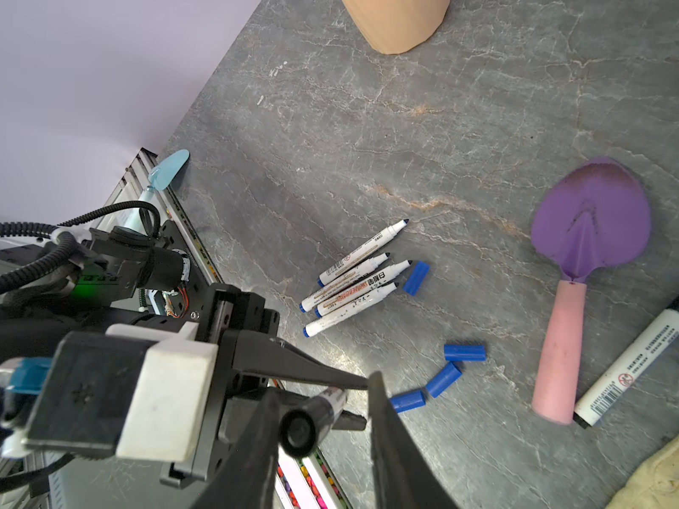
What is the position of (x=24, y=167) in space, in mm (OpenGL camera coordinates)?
(-587, 151, -495)

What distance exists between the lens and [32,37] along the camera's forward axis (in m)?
0.400

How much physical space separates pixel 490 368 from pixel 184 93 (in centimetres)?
68.2

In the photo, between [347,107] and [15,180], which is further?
[15,180]

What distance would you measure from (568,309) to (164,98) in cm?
70.5

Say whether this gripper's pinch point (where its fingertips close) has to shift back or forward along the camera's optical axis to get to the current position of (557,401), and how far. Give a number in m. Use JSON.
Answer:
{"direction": "forward", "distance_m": 0.131}

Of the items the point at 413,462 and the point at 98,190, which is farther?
the point at 98,190

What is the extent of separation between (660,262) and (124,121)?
786 mm

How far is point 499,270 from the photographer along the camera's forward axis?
11.02 inches

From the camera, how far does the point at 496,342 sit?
27.1cm

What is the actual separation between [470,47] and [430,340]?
0.312 m

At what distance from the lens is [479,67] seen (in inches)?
12.71

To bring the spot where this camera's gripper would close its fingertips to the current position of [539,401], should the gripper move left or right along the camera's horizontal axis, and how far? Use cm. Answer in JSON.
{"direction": "right", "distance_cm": 16.1}

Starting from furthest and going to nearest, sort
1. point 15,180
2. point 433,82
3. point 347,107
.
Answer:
point 15,180, point 347,107, point 433,82

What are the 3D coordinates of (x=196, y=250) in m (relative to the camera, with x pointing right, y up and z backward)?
(-0.237, 0.006, -0.460)

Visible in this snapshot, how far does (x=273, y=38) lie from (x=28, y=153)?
48.7 centimetres

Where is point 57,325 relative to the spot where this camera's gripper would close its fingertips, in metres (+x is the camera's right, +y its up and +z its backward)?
(-0.151, 0.010, -0.056)

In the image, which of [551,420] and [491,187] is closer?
[551,420]

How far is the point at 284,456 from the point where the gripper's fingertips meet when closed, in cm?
30.5

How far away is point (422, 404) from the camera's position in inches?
10.95

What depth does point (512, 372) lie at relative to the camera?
0.262 metres

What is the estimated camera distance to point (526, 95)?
0.976 feet

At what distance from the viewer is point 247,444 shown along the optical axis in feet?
0.223

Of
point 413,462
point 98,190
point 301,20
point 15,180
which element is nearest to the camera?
point 413,462

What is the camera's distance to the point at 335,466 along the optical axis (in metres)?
0.310

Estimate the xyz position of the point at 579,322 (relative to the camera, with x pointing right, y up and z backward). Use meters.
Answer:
(0.181, -0.048, -0.228)

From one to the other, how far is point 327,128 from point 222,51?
1.140 ft
